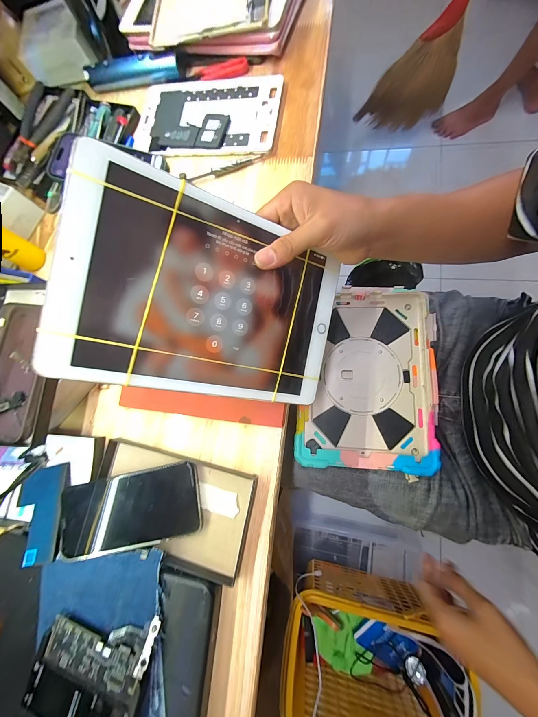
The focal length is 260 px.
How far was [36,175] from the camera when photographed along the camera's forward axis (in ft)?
1.209

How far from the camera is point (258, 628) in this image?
0.245 meters

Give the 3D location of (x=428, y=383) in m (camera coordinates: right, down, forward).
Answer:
(0.220, 0.034, 0.353)

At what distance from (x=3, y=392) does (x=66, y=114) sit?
0.428 m

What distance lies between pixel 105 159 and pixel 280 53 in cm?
35.3

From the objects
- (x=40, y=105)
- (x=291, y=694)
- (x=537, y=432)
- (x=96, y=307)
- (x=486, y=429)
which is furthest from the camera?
(x=291, y=694)

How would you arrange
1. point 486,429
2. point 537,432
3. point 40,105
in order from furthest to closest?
1. point 40,105
2. point 486,429
3. point 537,432

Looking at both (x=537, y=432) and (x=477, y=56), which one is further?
(x=477, y=56)

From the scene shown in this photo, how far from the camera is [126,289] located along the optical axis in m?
0.197

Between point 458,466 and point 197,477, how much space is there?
1.125ft

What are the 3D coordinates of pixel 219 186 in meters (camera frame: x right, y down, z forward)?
(-0.067, -0.236, 0.352)

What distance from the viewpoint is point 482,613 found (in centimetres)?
27.7

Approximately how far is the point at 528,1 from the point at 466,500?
6.098 feet

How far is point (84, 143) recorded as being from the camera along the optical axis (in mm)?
173

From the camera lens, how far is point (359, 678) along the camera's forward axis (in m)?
0.596

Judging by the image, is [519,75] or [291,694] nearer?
[291,694]

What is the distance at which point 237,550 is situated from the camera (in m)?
0.257

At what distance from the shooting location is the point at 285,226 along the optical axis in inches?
9.77

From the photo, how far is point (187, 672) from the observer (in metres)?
0.224

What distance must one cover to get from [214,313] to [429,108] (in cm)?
128.9

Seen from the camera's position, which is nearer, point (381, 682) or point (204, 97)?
point (204, 97)

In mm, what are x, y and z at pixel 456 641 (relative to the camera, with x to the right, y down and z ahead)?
(200, 301, 273)

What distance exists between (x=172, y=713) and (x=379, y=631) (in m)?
0.615
